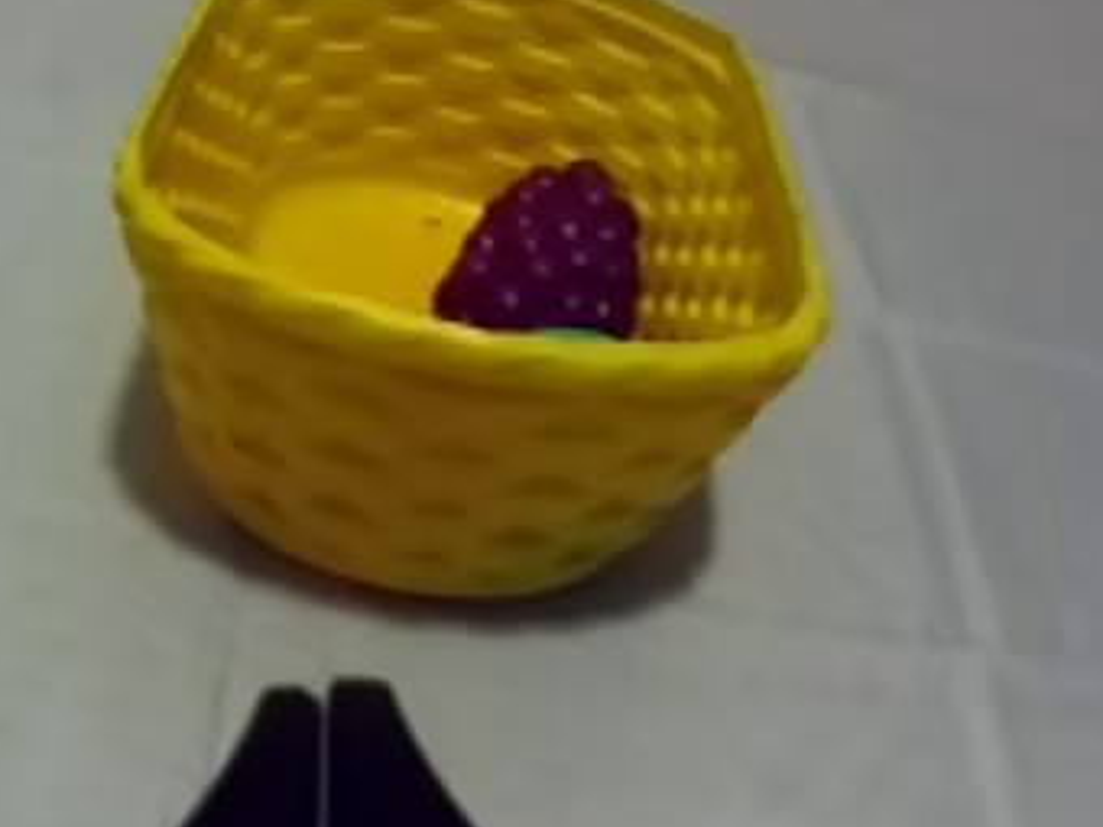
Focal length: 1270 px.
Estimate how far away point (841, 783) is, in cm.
31.5
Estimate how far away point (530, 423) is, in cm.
27.3
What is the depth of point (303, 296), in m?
0.259
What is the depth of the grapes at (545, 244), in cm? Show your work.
Actual span ≈ 5.5 cm
Opposite edges: (466, 239), (637, 251)
Span in pixels = sqrt((637 - 466)^2 + (251 - 239)^2) = 171 px
Depth = focal length * actual span / span in pixels = 1270 * 5.5 / 171 = 40.8 cm
